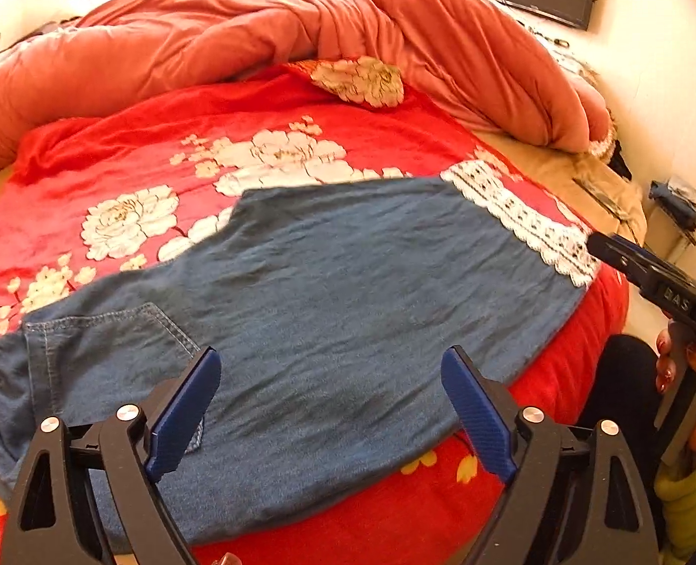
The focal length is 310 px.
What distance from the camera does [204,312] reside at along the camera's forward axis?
6.81 inches

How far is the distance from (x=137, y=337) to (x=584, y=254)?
1.224ft

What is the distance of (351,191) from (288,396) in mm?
199

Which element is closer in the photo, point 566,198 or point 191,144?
point 191,144

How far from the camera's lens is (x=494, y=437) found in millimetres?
70

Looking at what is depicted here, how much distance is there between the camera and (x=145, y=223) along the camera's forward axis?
0.235 meters

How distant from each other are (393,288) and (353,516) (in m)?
0.143

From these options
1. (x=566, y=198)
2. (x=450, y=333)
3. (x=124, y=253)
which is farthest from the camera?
(x=566, y=198)

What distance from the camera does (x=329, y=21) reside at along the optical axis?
0.408 m

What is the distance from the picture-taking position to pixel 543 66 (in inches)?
14.51

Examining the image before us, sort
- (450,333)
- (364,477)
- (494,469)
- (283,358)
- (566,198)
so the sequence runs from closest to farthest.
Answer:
(494,469)
(364,477)
(283,358)
(450,333)
(566,198)

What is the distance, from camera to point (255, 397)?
0.472ft

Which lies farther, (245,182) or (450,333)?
(245,182)

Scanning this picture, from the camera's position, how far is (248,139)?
35.7cm

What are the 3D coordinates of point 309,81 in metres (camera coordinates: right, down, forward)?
(-0.061, -0.342, 0.441)

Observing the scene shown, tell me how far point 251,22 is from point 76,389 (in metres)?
0.566

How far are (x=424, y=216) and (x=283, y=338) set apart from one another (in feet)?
0.553

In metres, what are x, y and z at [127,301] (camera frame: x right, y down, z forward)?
(-0.140, 0.014, 0.160)

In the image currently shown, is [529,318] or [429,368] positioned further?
[529,318]

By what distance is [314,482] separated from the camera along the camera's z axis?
11.3 centimetres

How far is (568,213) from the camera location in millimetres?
337

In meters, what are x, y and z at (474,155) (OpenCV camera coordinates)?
(0.195, -0.191, 0.411)
